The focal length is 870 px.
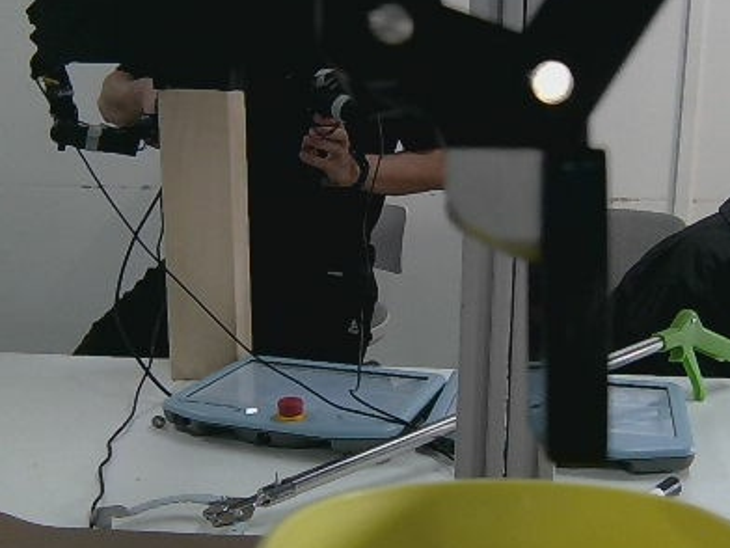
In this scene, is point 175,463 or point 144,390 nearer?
point 175,463

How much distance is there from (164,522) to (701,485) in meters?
0.536

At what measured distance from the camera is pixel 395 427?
955 millimetres

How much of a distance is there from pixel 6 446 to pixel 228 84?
50.8 cm

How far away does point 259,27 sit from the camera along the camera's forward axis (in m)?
1.110

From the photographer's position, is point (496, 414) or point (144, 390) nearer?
point (496, 414)

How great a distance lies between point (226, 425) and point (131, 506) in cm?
15.9

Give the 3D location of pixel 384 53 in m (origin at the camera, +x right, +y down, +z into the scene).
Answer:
(0.003, -0.034, 0.133)

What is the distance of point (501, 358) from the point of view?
514mm

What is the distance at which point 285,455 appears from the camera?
0.965m

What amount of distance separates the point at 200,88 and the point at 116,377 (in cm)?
41.8

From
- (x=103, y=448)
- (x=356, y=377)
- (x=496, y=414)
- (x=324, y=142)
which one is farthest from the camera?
(x=324, y=142)

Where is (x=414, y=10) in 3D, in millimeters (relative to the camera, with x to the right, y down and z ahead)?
(7, -40, 130)

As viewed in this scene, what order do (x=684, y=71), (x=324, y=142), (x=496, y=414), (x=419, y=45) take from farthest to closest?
(x=684, y=71), (x=324, y=142), (x=496, y=414), (x=419, y=45)

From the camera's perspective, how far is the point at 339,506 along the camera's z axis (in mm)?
132

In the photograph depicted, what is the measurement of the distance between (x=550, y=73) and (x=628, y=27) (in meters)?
0.014

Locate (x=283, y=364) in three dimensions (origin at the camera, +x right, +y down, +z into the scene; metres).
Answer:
(-0.109, 0.123, 1.188)

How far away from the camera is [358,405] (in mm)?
1023

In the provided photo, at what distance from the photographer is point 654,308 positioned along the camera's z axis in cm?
140.8

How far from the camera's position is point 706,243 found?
1.382 metres

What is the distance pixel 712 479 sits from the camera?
2.915ft

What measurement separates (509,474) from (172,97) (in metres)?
0.786

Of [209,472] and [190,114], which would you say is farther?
[190,114]
